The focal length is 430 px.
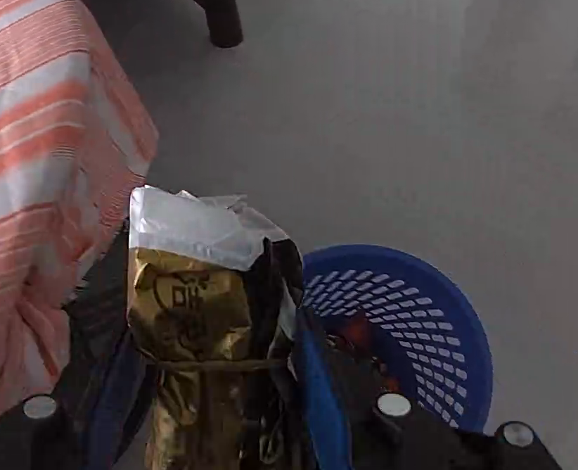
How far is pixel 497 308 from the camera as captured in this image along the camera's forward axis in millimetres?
647

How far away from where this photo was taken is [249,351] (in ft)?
0.344

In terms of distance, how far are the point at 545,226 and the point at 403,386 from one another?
1.437 ft

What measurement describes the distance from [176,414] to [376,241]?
62.3 centimetres

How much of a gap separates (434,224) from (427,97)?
30.3cm

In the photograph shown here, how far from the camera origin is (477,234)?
707 mm

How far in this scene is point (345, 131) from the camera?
0.799 meters

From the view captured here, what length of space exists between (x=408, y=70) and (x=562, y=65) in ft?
1.639

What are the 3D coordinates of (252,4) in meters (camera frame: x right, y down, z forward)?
(-0.073, -0.582, 0.987)

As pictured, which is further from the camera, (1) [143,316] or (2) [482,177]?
(2) [482,177]

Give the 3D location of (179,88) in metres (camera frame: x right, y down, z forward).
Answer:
(-0.220, -0.305, 0.842)

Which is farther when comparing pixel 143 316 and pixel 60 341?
pixel 60 341

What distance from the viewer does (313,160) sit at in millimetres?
764

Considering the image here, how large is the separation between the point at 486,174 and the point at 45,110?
2.490 feet

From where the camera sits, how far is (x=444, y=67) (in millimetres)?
896

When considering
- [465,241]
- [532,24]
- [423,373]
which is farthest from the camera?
[532,24]

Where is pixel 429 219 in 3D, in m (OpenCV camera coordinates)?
(0.243, -0.025, 0.719)

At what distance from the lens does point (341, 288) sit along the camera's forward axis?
462mm

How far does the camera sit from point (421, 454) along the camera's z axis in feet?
0.221

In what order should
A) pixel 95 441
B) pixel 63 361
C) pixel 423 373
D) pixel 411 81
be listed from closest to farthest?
pixel 95 441, pixel 63 361, pixel 423 373, pixel 411 81

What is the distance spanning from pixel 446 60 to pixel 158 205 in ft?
3.220

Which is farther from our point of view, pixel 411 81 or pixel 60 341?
pixel 411 81

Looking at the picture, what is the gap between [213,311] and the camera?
0.104 metres
